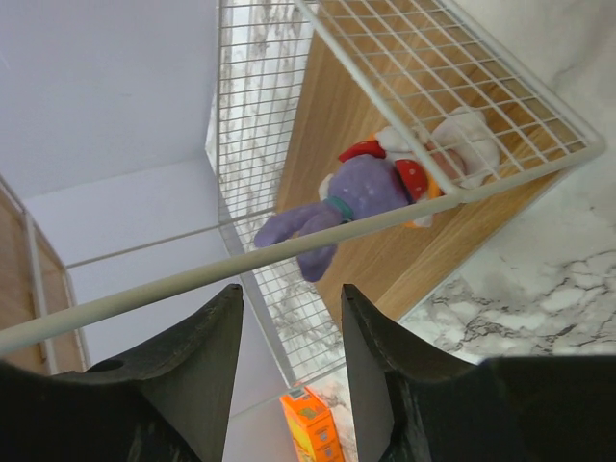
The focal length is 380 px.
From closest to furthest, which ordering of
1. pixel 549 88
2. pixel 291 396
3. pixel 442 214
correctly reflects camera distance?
pixel 549 88
pixel 442 214
pixel 291 396

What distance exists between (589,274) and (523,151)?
0.062m

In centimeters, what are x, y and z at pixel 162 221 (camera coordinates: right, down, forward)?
(-26.8, -2.0, 68.1)

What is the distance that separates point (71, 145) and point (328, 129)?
0.448 meters

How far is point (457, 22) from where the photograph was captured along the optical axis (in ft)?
0.574

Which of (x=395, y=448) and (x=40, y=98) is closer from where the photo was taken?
(x=395, y=448)

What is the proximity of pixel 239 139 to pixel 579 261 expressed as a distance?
438 millimetres

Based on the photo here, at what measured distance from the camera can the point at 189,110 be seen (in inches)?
23.51

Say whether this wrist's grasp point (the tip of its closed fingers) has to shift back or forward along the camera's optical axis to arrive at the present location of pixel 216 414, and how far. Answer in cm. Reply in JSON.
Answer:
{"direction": "back", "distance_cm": 5.3}

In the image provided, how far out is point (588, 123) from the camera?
14.7 cm

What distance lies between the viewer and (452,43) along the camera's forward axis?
16.7 centimetres

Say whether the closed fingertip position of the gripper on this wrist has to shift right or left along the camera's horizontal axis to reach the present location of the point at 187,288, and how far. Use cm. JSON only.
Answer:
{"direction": "left", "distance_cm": 2.0}

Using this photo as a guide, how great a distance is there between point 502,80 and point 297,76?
203 millimetres

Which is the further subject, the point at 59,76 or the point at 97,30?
the point at 59,76

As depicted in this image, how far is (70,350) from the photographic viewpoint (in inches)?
11.71

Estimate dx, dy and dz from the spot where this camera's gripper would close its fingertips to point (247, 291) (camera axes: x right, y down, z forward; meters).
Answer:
(-0.107, 0.085, 0.534)

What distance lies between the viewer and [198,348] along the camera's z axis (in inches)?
3.21

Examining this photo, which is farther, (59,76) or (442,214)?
(59,76)

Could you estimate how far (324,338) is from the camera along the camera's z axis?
473mm

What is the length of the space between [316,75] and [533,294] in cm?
20.6

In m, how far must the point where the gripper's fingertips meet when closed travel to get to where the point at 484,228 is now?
0.105

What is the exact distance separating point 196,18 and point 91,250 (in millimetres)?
409

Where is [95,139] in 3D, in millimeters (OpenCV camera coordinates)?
(-320, -140, 558)

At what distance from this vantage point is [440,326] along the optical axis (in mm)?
267

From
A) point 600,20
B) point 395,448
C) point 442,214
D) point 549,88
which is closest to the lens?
point 395,448

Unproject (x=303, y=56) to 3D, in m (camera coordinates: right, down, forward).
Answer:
(-0.006, -0.144, 0.307)

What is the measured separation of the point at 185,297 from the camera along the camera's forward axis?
654mm
